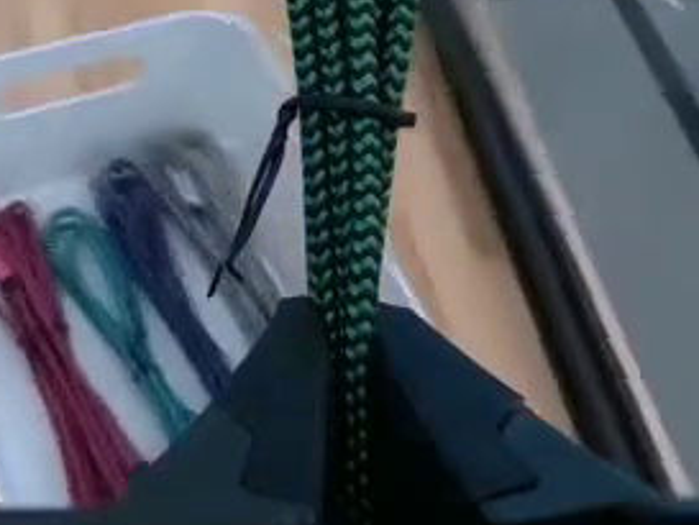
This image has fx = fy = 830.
Q1. Depth comparison between pixel [536, 157] and pixel [352, 321]: which is farther?
a) pixel [536, 157]
b) pixel [352, 321]
A1. a) pixel [536, 157]

Q2. Give me the range from the camera to pixel [39, 19].
a) 7.5 inches
b) 15.2 inches
A2. b) 15.2 inches

Q3. If you measured straight from pixel [352, 321] to pixel [3, 185] with a ruler, what would you get?
a) 5.2 inches
b) 2.5 inches
c) 10.8 inches
d) 22.6 inches
A3. c) 10.8 inches

Q4. what is distance of pixel [218, 475] to the camera
a) 4.2 inches
b) 7.0 inches
c) 2.5 inches
A4. c) 2.5 inches

Q5. How much distance separates the camera from pixel [628, 349]?
a) 30.5 inches
b) 14.5 inches
c) 3.3 inches
d) 6.9 inches
A5. b) 14.5 inches

